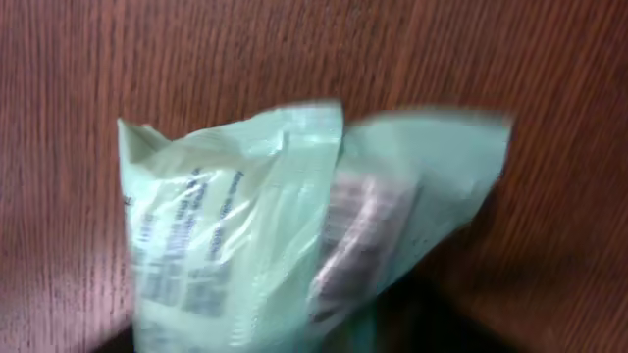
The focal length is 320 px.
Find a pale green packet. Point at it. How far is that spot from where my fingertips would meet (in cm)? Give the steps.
Where the fingertips would meet: at (311, 290), depth ≈ 9.5 cm
Pale green packet: at (226, 187), depth ≈ 5.6 cm
Forward = object depth - fingertip depth = 5.6 - 9.5 = -3.9 cm
Right of the fingertips ≈ -1.5 cm
Down from the fingertips ≈ -3.2 cm
Total distance = √(forward² + right² + down²) = √((-3.9)² + (-1.5)² + (-3.2)²) = 5.3 cm
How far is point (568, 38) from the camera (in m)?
0.081
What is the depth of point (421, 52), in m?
0.083
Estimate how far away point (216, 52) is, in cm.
8.5
